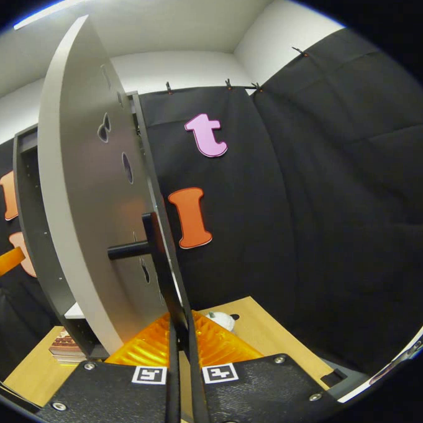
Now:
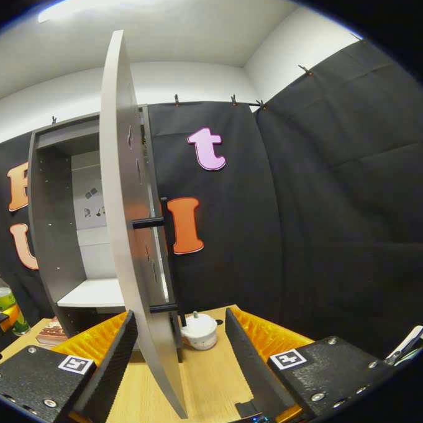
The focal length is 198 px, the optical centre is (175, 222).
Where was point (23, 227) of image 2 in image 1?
[21, 236]
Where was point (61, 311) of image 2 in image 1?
[70, 323]
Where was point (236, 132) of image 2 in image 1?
[235, 116]
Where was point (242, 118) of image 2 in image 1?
[239, 102]
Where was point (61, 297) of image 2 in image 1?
[67, 308]
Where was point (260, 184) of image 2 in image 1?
[266, 170]
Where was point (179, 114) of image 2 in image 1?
[173, 102]
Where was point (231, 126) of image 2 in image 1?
[229, 110]
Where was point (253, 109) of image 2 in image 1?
[249, 92]
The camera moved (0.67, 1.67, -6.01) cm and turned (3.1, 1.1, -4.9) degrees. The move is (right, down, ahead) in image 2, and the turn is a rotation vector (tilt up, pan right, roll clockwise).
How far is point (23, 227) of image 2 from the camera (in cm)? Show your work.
Same point in image 1: (21, 236)
Lens distortion: too large to triangulate
Estimated depth ≈ 88.0 cm
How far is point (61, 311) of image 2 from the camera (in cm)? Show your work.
Same point in image 1: (70, 323)
Lens distortion: too large to triangulate
Estimated depth ≈ 48.4 cm
